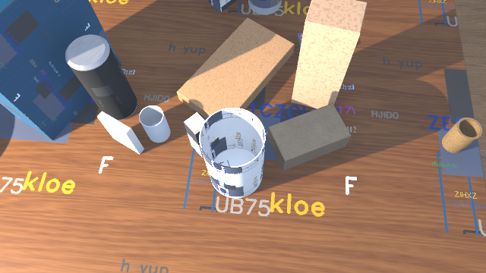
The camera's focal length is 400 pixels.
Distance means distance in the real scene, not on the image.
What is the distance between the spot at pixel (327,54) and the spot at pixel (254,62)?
Approx. 15 centimetres.
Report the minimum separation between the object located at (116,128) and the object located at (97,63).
Approx. 2 centimetres.
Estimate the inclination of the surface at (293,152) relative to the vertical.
Approx. 89 degrees.
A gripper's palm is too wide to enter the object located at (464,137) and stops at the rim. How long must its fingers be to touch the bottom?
Approx. 4 centimetres.
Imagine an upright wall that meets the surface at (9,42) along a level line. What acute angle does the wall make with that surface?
Approx. 0 degrees.
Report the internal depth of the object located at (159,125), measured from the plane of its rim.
Approx. 5 centimetres.
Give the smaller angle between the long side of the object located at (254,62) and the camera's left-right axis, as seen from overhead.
Approx. 53 degrees.
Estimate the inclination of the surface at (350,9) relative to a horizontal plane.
Approx. 0 degrees.
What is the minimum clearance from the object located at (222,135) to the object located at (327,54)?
Approx. 10 centimetres.
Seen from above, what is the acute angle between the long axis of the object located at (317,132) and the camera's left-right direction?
Approx. 22 degrees.
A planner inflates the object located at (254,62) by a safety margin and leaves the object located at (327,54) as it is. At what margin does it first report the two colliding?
Approx. 3 centimetres.
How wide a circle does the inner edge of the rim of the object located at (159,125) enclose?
Approx. 3 centimetres.
